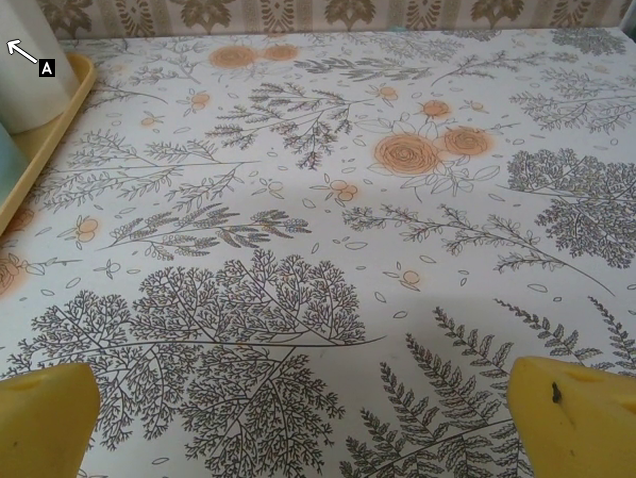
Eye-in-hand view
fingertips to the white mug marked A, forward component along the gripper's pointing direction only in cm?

About 20.4 cm, forward only.

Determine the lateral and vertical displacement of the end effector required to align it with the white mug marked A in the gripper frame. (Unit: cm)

Roughly 17.6 cm to the left and 6.5 cm up.

